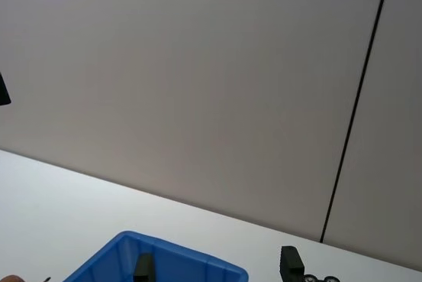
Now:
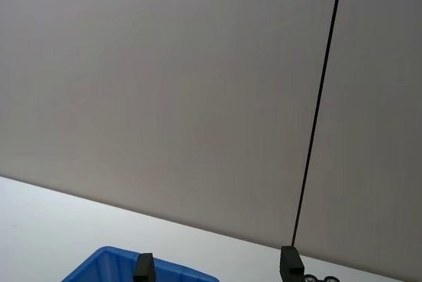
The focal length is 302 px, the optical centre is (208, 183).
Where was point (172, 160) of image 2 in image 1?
[197, 142]
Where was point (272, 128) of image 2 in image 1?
[310, 106]
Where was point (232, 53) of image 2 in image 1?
[267, 22]
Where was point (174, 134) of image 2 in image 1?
[200, 113]
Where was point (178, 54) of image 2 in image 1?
[207, 25]
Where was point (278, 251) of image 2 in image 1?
[310, 241]
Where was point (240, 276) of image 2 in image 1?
[269, 267]
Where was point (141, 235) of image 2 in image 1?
[164, 220]
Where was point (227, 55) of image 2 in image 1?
[261, 24]
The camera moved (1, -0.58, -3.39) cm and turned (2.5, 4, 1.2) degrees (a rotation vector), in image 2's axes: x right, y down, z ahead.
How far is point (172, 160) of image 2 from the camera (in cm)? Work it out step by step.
In image 1: (197, 142)
Lens distortion: small
With the camera's turn undone = (197, 142) rotated by (-2.5, -4, -1.2) degrees = (175, 156)
Parallax in y = 156 - 160 = -4 px, too small to triangulate
Depth by eye ~ 55.4 cm
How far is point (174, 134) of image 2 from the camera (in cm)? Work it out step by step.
In image 1: (200, 113)
Lens distortion: small
With the camera's turn undone = (200, 113) rotated by (-2.5, -4, -1.2) degrees = (178, 127)
Parallax in y = 127 - 134 = -7 px, too small to triangulate
Depth by eye ~ 53.1 cm
